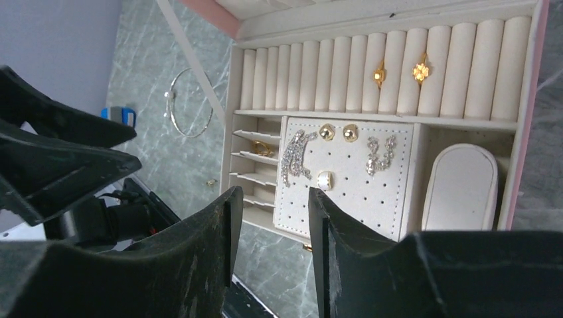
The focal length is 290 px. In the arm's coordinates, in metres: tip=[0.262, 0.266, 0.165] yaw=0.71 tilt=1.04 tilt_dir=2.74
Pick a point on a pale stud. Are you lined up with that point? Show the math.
Pale stud: at (324, 180)
Going straight down, the gripper lands at: (345, 183)
Offset right in the image ≈ -0.015 m
Offset up in the image ≈ 0.002 m
Image right, in the arm's axes = (cos(yaw), sin(yaw)) = (cos(0.71), sin(0.71)) = (0.758, 0.652)
Image up, in the arm's axes = (-sin(yaw), cos(yaw)) = (-0.652, 0.758)
Move = offset right · image right + offset up · image up = -0.015 · (0.758, 0.652) + 0.002 · (-0.652, 0.758) = (-0.013, -0.008) m
Goal = tip + move = (0.262, 0.266) + (-0.013, -0.008) = (0.249, 0.258) m
Distance to move = √((-0.013)² + (-0.008)²) = 0.015 m
Lined up (within 0.02 m)? 0.015 < 0.02, so yes
